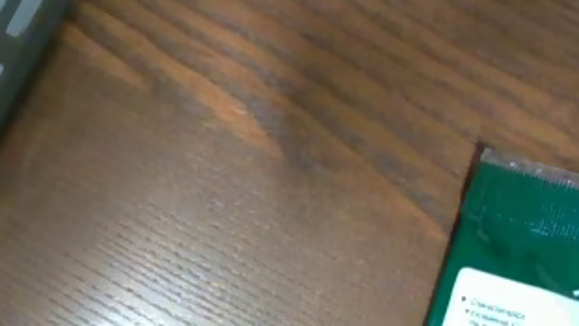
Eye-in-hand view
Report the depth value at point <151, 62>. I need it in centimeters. 23.5
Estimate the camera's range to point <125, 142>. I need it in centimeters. 23.4
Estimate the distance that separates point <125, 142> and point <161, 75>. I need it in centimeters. 3.0
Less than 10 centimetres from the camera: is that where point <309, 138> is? no
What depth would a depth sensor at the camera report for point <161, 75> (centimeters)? 23.5
